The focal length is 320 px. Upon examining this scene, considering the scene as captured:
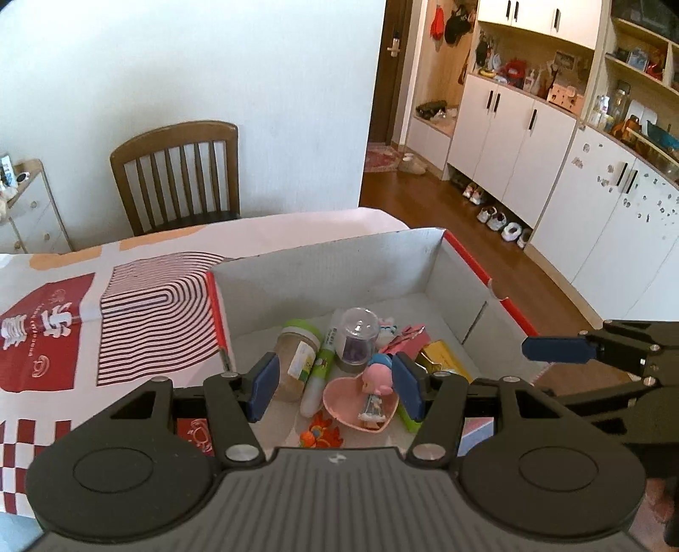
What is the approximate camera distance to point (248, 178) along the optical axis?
3.668 ft

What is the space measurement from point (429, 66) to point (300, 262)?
2870mm

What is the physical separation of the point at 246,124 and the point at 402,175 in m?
1.783

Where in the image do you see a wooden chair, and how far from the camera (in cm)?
(174, 178), 98.1 cm

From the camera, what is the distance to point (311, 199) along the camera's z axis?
1.294 metres

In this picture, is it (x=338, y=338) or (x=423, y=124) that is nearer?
(x=338, y=338)

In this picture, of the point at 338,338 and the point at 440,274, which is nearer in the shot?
the point at 338,338

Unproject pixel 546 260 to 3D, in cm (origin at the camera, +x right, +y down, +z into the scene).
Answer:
(131.2, -14.2, 166.3)

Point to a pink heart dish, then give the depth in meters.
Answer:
[360,403], 0.294 meters

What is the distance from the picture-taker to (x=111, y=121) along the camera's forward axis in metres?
0.746

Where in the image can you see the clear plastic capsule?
[360,335]

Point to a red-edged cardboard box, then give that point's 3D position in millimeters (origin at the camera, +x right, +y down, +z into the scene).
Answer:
[331, 259], at (-5, -25, 336)

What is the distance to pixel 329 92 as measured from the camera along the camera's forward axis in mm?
990

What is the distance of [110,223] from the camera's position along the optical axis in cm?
97.3

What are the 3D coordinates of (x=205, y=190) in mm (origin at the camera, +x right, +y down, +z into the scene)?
(-480, -340, 1060)

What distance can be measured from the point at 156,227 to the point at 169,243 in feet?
2.270

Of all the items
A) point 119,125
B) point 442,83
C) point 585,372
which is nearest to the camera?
point 119,125

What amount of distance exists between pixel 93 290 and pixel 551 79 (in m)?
2.522

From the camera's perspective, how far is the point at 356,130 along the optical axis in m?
1.143

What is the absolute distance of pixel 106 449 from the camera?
4.9 cm

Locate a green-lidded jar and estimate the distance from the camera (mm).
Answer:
(297, 352), 299 mm

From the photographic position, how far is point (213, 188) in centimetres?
106.2
